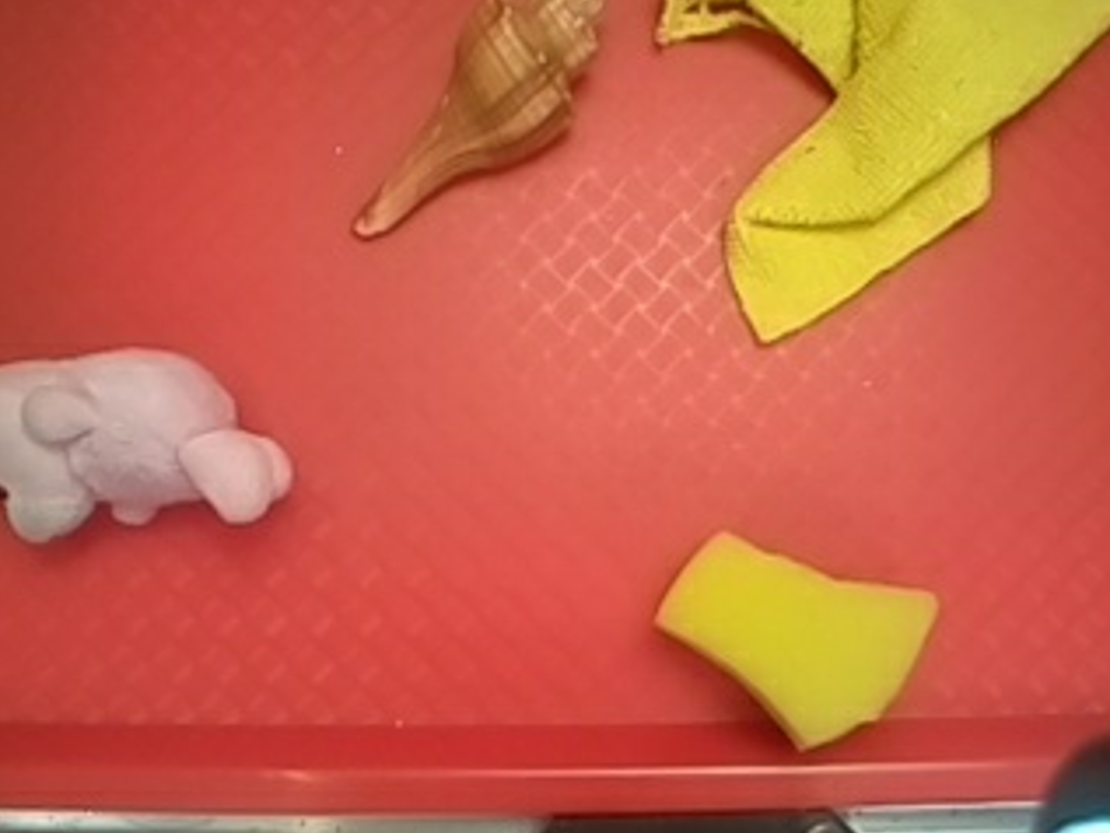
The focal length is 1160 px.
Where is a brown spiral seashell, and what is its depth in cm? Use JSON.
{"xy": [491, 106], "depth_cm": 27.1}
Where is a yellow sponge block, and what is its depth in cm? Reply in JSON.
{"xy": [800, 638], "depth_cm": 25.6}
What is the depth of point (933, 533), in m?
0.286
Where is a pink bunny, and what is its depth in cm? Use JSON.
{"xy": [64, 432], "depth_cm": 24.6}
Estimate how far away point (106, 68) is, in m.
0.293
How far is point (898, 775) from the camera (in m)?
0.269
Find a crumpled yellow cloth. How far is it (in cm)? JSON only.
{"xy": [905, 40], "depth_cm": 27.5}
